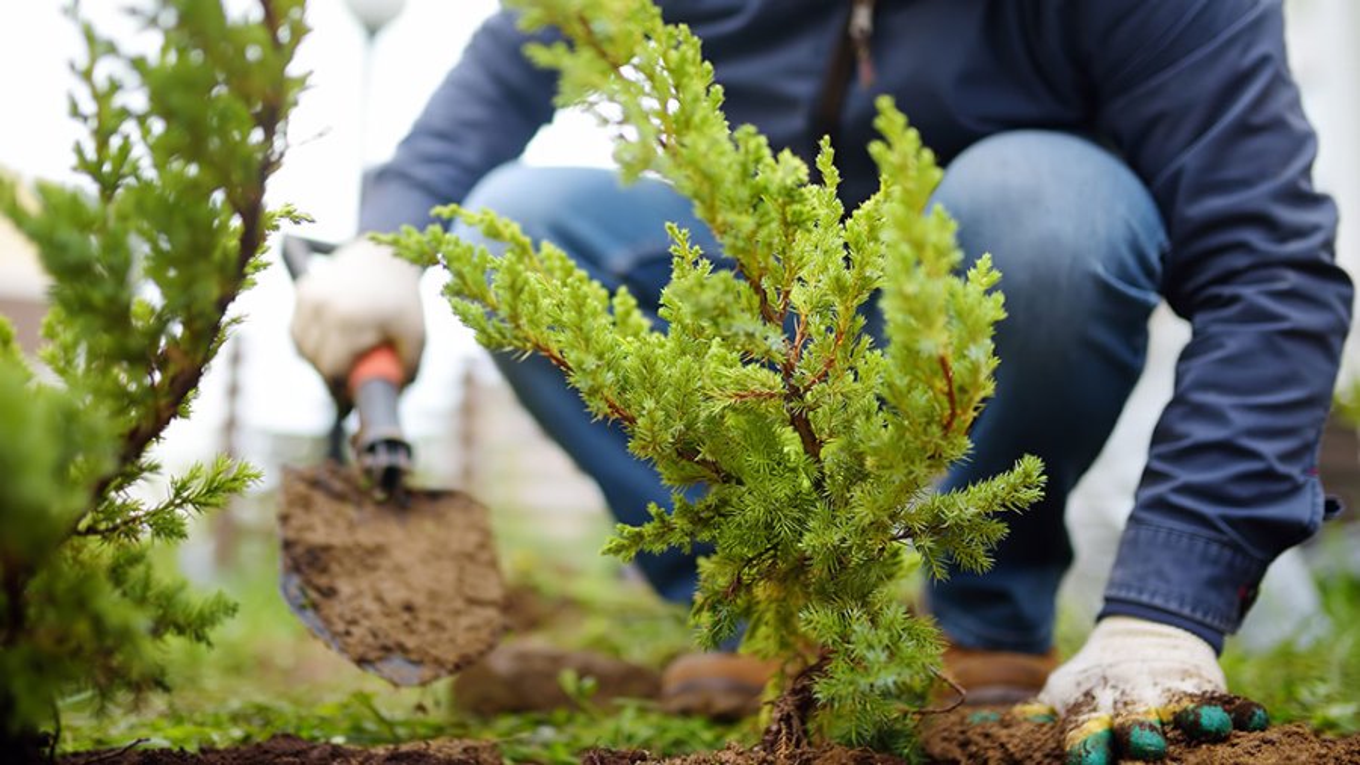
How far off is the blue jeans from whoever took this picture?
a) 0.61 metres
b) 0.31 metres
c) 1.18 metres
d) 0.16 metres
c

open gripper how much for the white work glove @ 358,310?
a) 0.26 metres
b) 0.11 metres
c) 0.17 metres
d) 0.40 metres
b

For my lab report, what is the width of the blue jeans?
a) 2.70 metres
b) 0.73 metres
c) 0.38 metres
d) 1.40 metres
c

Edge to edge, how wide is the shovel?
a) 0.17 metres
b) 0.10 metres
a

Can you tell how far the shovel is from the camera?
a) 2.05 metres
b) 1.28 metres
b

